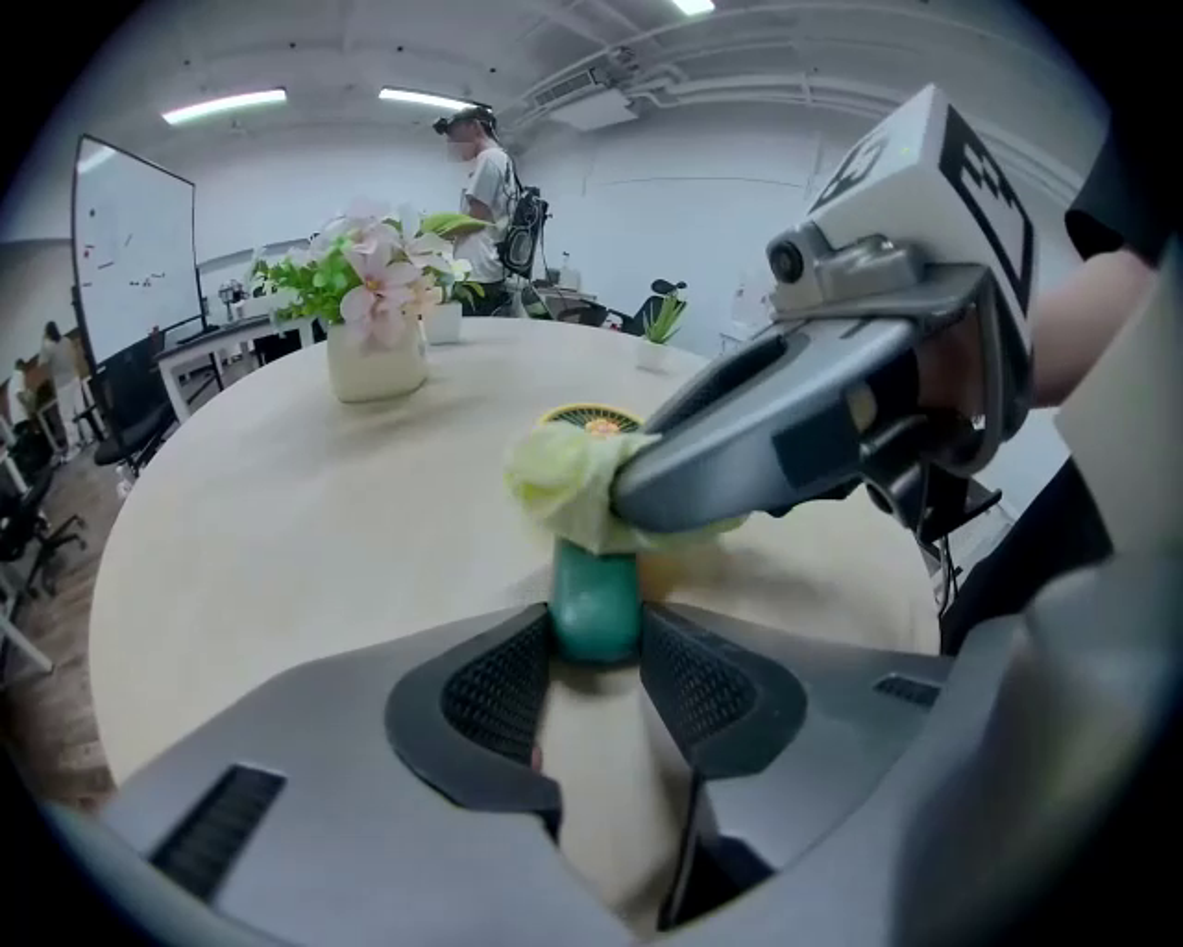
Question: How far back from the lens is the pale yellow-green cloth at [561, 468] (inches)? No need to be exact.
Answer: 4 in

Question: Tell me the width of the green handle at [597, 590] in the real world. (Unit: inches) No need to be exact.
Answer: 1 in

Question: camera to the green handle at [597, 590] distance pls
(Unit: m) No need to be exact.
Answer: 0.08 m

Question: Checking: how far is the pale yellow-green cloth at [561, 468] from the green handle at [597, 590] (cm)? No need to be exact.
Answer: 4 cm

